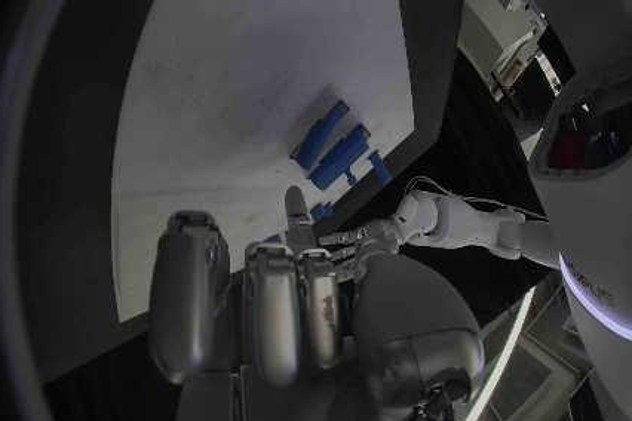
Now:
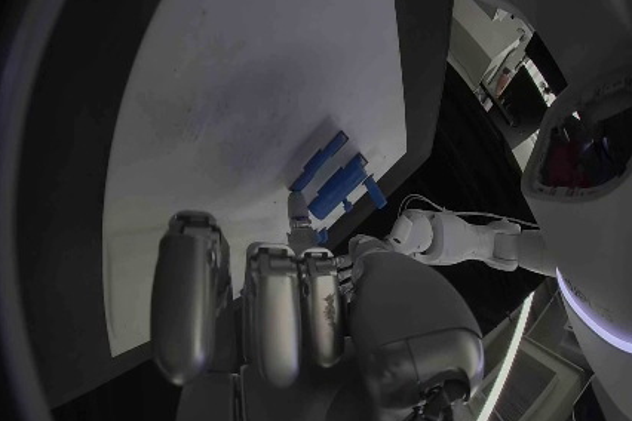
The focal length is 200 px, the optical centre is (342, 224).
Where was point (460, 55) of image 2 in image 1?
[471, 42]
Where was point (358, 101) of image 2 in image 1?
[360, 74]
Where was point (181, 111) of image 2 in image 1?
[184, 76]
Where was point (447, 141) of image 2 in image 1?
[455, 127]
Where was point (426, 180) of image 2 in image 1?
[432, 164]
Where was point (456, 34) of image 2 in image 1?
[467, 21]
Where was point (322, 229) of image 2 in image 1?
[327, 203]
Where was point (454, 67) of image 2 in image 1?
[465, 54]
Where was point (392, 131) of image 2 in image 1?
[396, 108]
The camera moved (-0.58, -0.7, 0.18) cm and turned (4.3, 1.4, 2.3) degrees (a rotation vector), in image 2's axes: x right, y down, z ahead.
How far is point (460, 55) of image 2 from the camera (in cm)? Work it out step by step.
Same point in image 1: (471, 42)
Lens distortion: too large to triangulate
Depth by eye ≈ 110.3 cm
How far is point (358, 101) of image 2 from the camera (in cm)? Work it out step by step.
Same point in image 1: (360, 74)
Lens distortion: too large to triangulate
Depth by eye ≈ 15.0 cm
